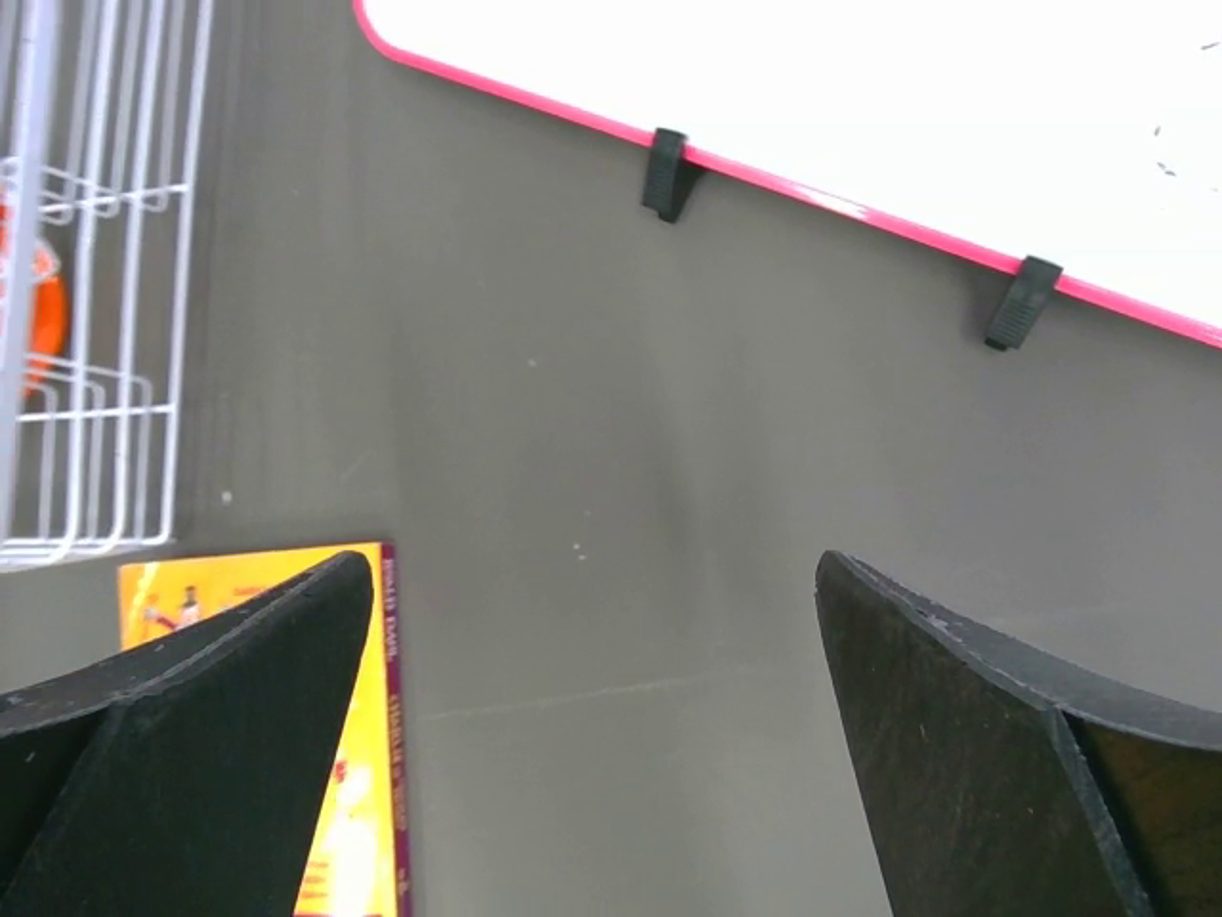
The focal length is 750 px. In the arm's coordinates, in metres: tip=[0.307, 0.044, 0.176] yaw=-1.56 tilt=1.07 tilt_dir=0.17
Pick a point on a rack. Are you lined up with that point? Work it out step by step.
Rack: pixel (104, 77)
Where the gripper would land if it went straight down: (702, 582)
Offset right in the picture ~ -0.324 m
Offset up in the picture ~ 0.273 m
Picture right, in the arm's axes = (cos(yaw), sin(yaw)) = (cos(-1.56), sin(-1.56)) = (0.011, -1.000)
Picture up, in the arm's axes = (-sin(yaw), cos(yaw)) = (1.000, 0.011)
Move = offset right * picture right + offset up * picture up = -0.324 * (0.011, -1.000) + 0.273 * (1.000, 0.011) = (0.269, 0.327) m
Goal = tip + move = (0.307, 0.044) + (0.269, 0.327) = (0.576, 0.371) m
Distance to move = sqrt(0.269**2 + 0.327**2) = 0.423 m
Lined up (within 0.02 m)? 0.423 >= 0.02, so no
